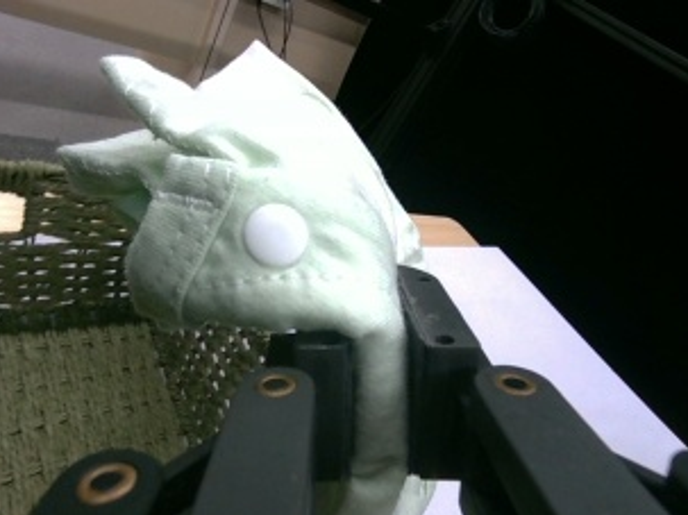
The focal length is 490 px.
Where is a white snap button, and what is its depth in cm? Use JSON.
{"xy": [275, 228], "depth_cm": 8.2}
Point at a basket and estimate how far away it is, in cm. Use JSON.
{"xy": [12, 375], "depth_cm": 28.8}
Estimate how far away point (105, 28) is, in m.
1.491
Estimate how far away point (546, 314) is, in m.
0.713
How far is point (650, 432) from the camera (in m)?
0.607
